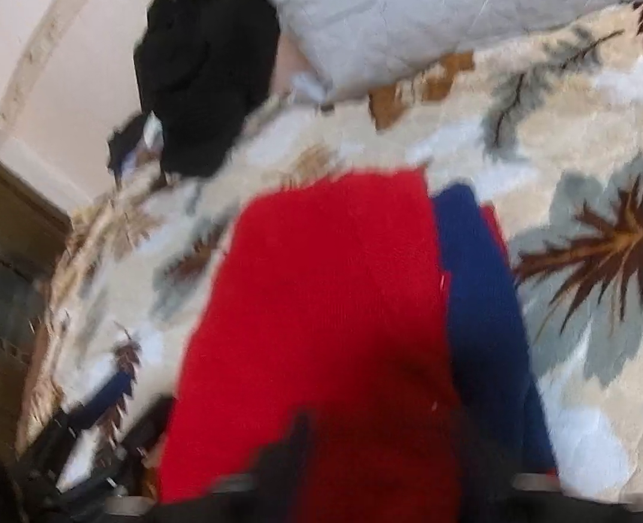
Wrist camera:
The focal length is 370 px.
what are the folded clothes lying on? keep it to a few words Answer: a leaf-patterned blanket
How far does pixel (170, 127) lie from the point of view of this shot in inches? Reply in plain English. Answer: About 22.0 inches.
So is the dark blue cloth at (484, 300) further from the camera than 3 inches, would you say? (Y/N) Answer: Y
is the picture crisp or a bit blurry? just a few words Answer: a bit blurry
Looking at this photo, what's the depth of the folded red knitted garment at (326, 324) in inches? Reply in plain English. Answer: 6.6 inches or so.
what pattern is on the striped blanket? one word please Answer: leaves
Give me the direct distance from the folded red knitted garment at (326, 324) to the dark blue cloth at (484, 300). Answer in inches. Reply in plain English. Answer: Somewhere around 2.9 inches.
